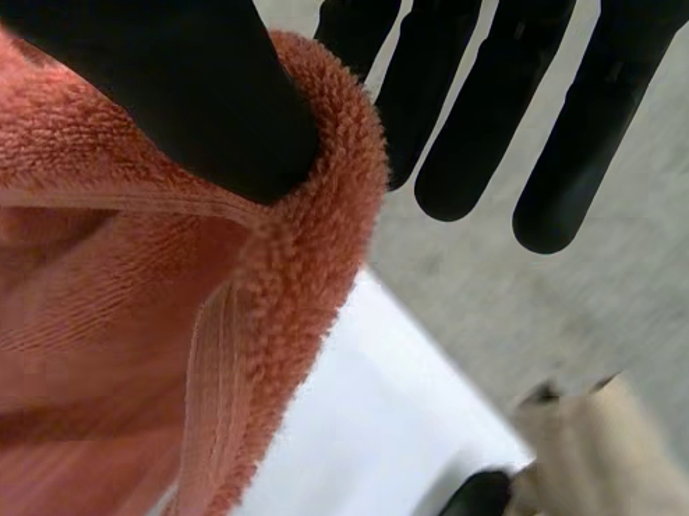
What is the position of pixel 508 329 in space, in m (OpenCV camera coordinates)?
(0.210, 0.092, 0.697)

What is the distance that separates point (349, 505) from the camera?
415mm

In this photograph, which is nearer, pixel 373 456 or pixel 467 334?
pixel 373 456

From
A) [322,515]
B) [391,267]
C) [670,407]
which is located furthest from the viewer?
[391,267]

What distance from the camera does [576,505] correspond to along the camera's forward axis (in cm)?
26.6

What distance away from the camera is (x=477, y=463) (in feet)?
1.91

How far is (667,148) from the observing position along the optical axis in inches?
23.33

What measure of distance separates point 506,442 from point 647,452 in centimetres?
43.6

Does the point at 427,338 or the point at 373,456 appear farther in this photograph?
the point at 427,338

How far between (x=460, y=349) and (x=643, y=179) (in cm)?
30.8

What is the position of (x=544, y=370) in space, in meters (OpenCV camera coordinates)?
(0.252, 0.141, 0.683)

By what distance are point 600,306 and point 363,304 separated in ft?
0.94

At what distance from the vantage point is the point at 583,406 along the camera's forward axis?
268 mm

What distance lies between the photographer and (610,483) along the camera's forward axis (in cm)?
25.6

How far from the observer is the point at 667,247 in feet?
1.98

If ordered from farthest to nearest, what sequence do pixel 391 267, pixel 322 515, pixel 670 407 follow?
1. pixel 391 267
2. pixel 670 407
3. pixel 322 515

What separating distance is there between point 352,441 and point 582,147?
1.318ft

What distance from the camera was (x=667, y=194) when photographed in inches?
23.54

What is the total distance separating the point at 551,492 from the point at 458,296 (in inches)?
17.65

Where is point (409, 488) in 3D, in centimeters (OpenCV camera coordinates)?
(5.6, 19.8, 47.7)

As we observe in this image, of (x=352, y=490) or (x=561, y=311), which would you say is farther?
(x=561, y=311)

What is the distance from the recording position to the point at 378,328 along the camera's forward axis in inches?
25.98

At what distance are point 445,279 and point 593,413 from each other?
0.47 meters
